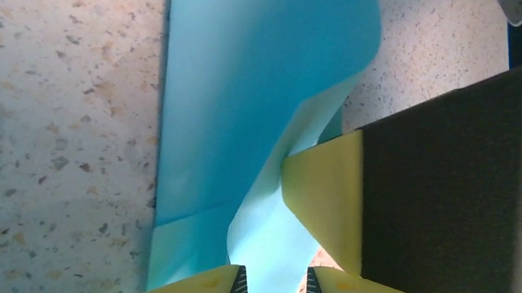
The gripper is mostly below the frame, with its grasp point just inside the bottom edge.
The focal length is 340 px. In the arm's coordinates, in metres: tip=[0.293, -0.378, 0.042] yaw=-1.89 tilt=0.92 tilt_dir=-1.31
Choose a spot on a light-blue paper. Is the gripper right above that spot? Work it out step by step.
Light-blue paper: pixel (273, 42)
Spot straight below the gripper: (214, 258)
Error right in the picture ~ 0.026 m
Error up in the picture ~ 0.077 m
Picture right, in the arm's axes = (cos(yaw), sin(yaw)) = (cos(-1.89), sin(-1.89)) = (-0.314, -0.949)
Picture up, in the arm's axes = (-sin(yaw), cos(yaw)) = (0.949, -0.314)
Move = error right * picture right + error up * picture up = 0.026 * (-0.314, -0.949) + 0.077 * (0.949, -0.314) = (0.065, -0.049) m
New position = tip + move = (0.293, -0.378) + (0.065, -0.049) = (0.358, -0.427) m
Distance to move = sqrt(0.065**2 + (-0.049)**2) = 0.081 m
Lined up (within 0.02 m)? 0.081 >= 0.02, so no
